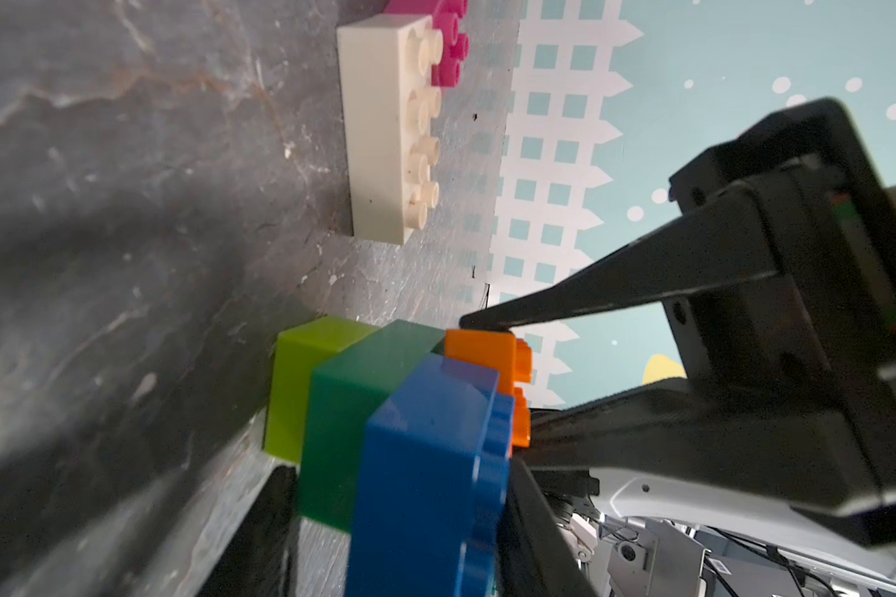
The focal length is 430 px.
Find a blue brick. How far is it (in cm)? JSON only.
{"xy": [420, 568], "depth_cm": 8.3}
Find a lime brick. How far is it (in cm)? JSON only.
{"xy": [310, 344], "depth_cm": 11.2}
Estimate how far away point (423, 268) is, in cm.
26.2
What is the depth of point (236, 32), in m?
0.082
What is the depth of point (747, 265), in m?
0.115
